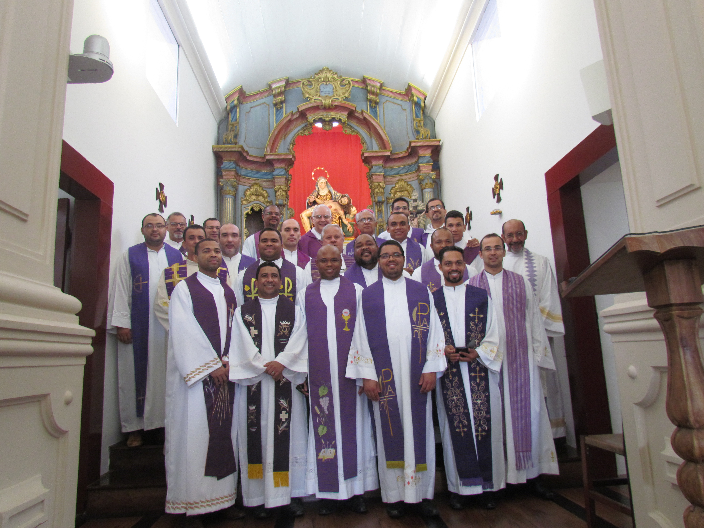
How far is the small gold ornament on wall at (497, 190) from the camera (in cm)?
613.7
